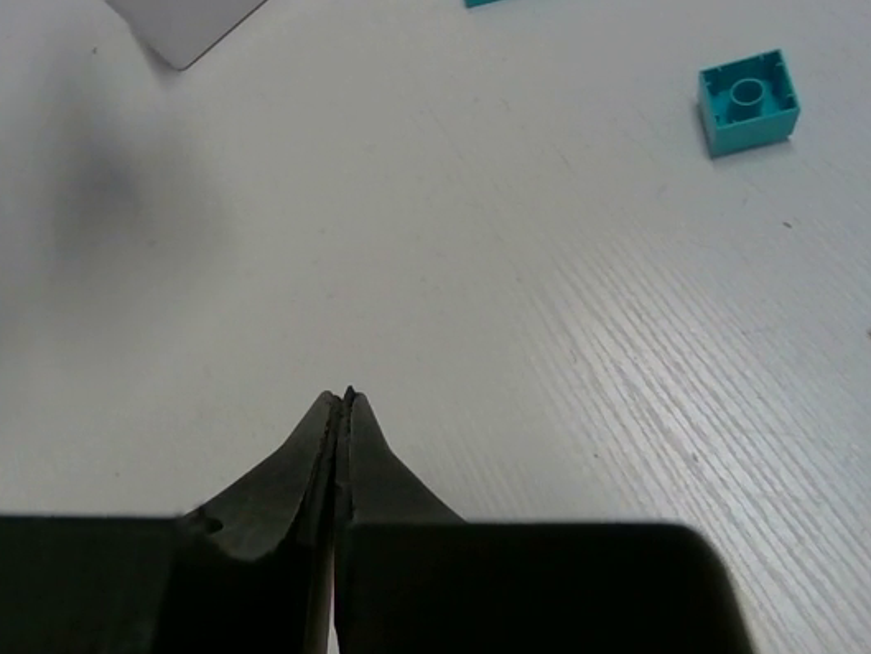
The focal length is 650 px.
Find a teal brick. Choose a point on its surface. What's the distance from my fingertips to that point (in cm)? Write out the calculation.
Where the fingertips would meet: pixel (343, 408), depth ≈ 14.9 cm
Teal brick: pixel (749, 102), depth ≈ 26.6 cm
Ahead = object depth - fingertip depth = 26.6 - 14.9 = 11.7 cm
Right of the fingertips ≈ 16.4 cm
Down from the fingertips ≈ -11.4 cm
Distance = √(ahead² + right² + down²) = √(11.7² + 16.4² + (-11.4)²) = 23.1 cm
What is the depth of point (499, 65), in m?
0.35
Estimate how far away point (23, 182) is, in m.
0.48
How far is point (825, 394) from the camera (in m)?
0.24
